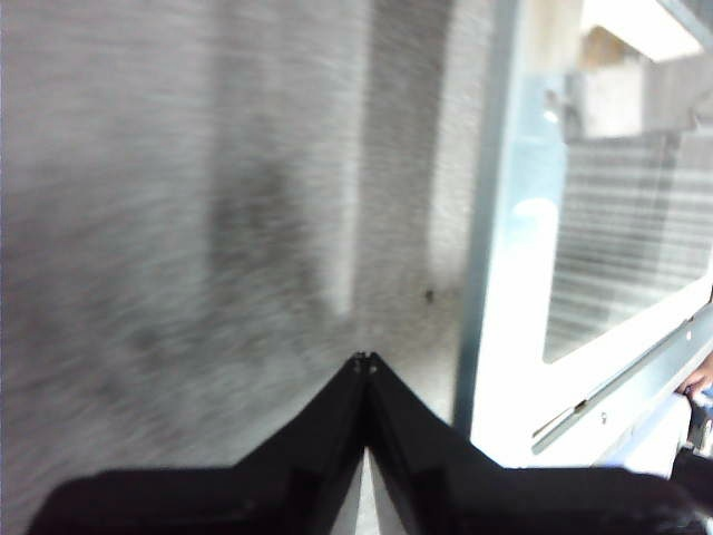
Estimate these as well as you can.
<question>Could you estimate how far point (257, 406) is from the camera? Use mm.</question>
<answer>121mm.</answer>
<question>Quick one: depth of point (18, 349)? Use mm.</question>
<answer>85mm.</answer>
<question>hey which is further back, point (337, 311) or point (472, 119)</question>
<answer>Point (472, 119).</answer>
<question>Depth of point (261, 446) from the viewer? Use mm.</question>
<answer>85mm.</answer>
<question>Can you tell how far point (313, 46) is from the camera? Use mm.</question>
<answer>114mm.</answer>
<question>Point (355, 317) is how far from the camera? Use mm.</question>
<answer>140mm.</answer>
